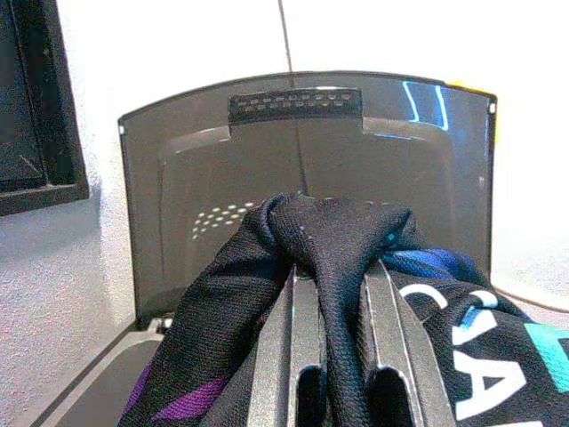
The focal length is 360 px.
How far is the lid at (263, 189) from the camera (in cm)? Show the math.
Real size ≈ 41.1 cm
Opposite edges: (129, 210), (491, 156)
Apparent size = √((491 - 129)² + (210 - 156)²) = 366 px
Depth = focal length · real size / apparent size = 360 · 41.1 / 366 = 40.4 cm
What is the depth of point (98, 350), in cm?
43.2
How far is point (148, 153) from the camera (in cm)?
41.7
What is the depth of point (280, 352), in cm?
6.9
